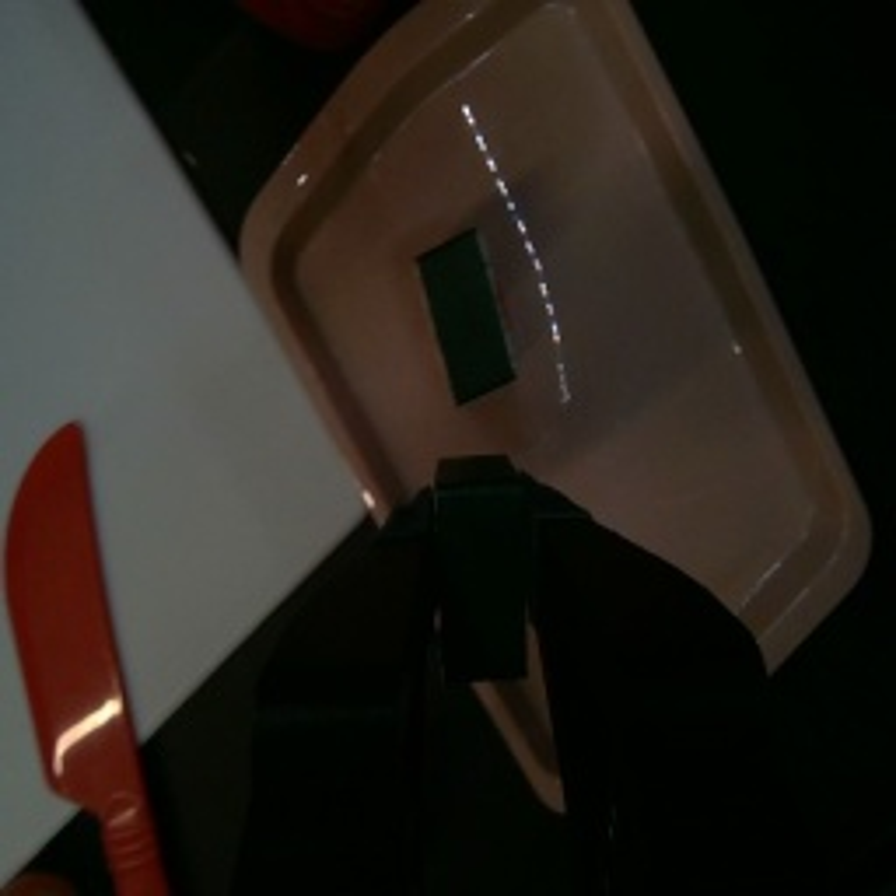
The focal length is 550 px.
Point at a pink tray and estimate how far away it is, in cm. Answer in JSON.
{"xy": [698, 386], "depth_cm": 20.1}
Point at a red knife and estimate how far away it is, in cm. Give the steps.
Location: (82, 666)
Endpoints: (27, 676), (116, 659)
Apparent size = √((116 − 27)² + (676 − 659)²) = 91 px
True size ≈ 3.6 cm
Distance from the camera = focal length × true size / apparent size = 550 × 3.6 / 91 = 21.8 cm
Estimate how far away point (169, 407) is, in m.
0.201
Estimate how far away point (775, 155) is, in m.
0.194
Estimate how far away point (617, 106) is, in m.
0.191
